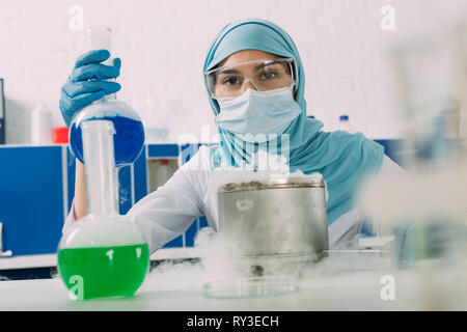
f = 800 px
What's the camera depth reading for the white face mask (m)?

1.38m

